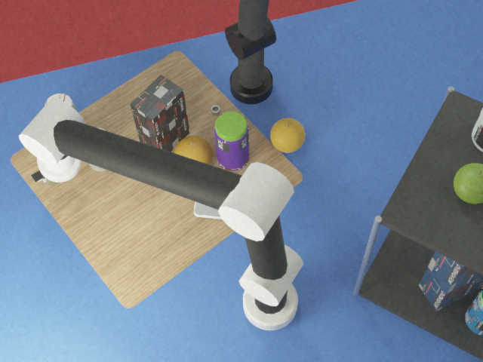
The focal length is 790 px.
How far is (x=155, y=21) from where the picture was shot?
2806mm

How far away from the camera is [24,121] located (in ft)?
5.665

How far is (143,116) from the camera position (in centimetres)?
155.1

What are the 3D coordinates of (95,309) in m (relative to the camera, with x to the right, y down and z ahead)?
(-0.282, 0.248, 1.515)

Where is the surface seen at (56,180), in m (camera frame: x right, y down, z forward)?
(-0.353, -0.001, 1.501)

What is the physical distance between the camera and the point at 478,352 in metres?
1.445

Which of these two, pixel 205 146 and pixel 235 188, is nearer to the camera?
pixel 235 188

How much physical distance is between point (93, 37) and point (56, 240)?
1.355 metres

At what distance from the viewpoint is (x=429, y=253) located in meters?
1.542

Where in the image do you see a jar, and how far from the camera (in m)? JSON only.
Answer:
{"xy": [232, 140], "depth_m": 1.547}

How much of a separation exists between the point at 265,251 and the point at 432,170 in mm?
300

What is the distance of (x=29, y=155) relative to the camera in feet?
5.523

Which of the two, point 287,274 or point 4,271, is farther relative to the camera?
point 4,271

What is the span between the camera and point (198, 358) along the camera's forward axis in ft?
4.807

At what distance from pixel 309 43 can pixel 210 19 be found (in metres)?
1.057

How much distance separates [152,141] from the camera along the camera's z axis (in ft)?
5.307

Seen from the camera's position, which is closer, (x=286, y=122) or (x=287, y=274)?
(x=287, y=274)

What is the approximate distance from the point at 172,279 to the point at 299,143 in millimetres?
384
